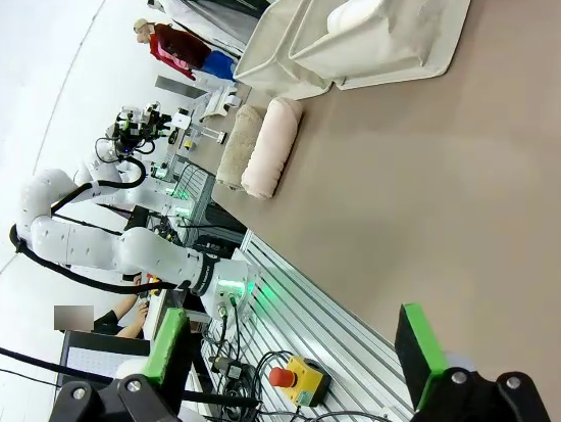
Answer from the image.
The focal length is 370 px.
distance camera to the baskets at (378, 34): 16.0 in
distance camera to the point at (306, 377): 25.1 in
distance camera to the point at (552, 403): 8.1 in
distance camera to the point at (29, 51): 150.3 in
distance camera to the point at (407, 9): 15.3 in
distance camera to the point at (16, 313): 136.8 in
